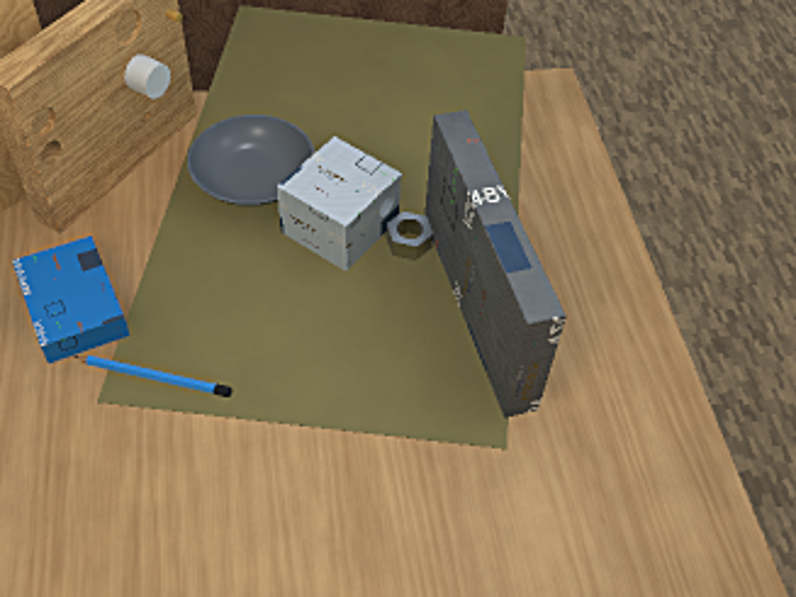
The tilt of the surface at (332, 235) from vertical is 1°.
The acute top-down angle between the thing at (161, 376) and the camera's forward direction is 79°.
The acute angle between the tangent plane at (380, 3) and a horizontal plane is 90°.
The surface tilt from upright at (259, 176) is 90°.
